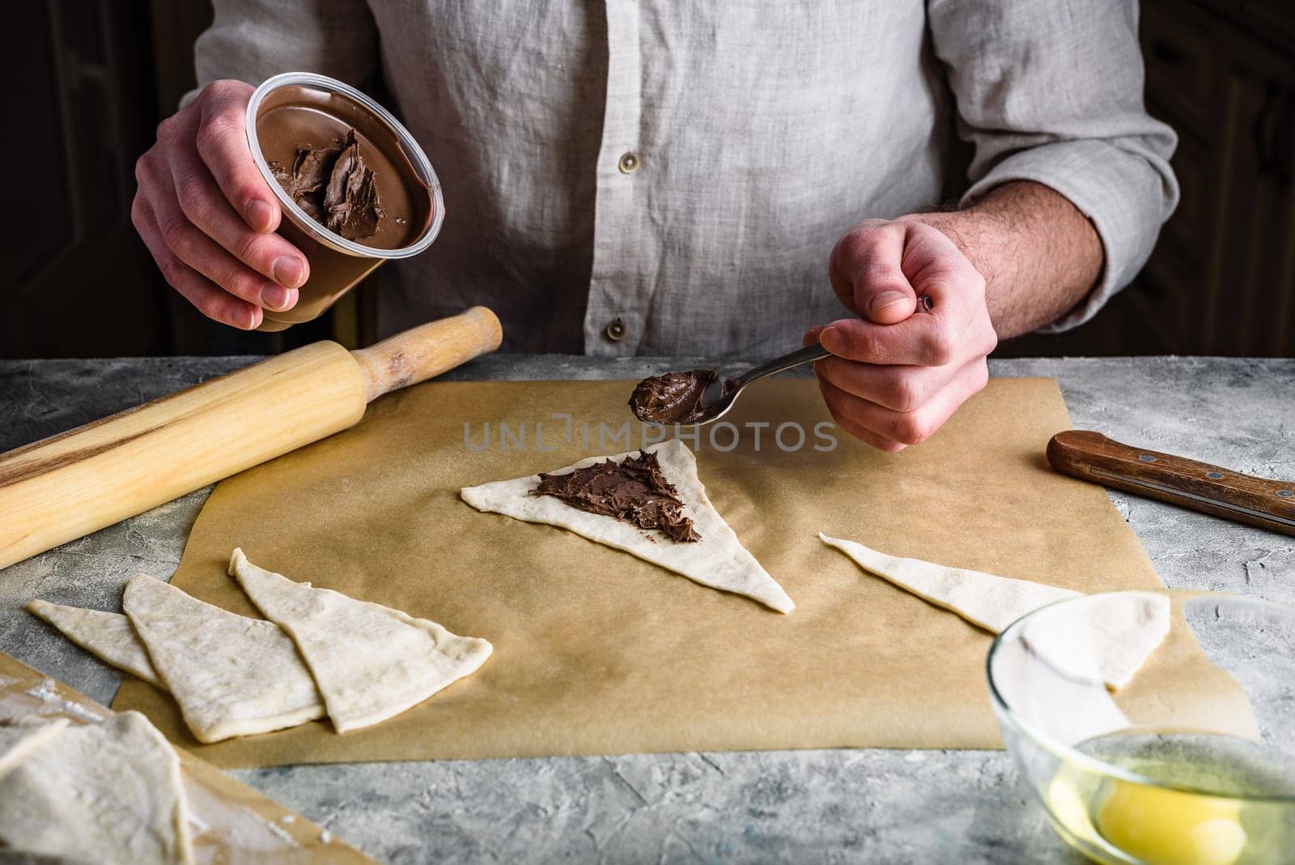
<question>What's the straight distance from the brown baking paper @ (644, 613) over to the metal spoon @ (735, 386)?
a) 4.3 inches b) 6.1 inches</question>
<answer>b)</answer>
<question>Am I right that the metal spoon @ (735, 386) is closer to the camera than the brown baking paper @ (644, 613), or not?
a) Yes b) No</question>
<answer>b)</answer>
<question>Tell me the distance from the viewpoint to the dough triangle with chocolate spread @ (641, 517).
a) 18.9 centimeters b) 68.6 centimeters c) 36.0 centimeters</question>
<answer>b)</answer>
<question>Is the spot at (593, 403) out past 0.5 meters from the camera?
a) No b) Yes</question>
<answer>b)</answer>
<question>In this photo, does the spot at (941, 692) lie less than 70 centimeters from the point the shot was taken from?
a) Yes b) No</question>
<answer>a)</answer>
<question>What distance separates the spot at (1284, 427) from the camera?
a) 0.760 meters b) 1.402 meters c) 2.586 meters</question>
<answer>a)</answer>
